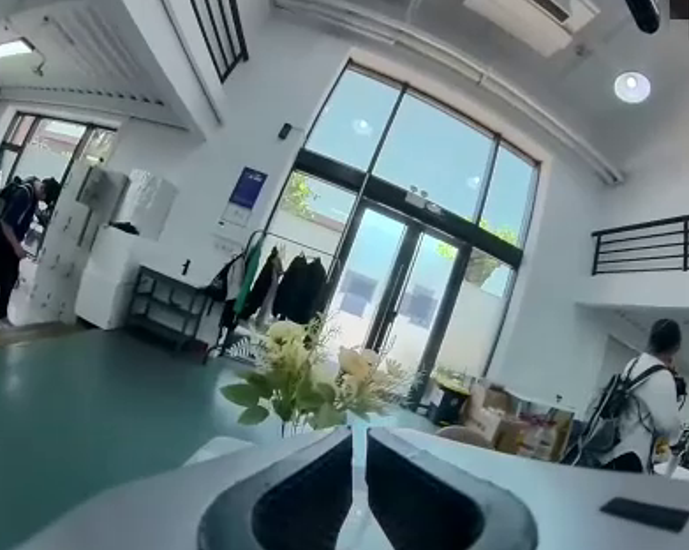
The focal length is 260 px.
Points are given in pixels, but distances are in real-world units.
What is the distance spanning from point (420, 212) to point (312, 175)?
4.921 feet

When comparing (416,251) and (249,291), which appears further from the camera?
(416,251)

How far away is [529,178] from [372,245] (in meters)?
3.022

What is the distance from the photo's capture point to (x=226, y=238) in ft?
9.457

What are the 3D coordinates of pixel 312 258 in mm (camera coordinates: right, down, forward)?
(-373, -199, 3121)

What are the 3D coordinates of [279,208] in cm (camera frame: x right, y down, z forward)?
(-82.0, -83.5, 329.9)

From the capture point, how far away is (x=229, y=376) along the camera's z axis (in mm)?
2472

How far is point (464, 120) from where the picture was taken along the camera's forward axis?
372.4 cm

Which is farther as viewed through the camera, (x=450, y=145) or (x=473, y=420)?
(x=450, y=145)

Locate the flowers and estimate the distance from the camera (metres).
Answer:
[302, 376], 0.286 metres

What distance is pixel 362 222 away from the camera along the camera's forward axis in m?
3.454

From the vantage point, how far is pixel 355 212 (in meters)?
3.374

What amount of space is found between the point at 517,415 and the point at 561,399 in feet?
4.817

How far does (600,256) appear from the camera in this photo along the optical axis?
3.303m

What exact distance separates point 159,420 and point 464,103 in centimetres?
510.7

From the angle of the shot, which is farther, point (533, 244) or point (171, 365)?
point (533, 244)

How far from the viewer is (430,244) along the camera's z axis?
3525 millimetres

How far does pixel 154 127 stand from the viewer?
289.8 centimetres

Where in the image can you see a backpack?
(608,420)
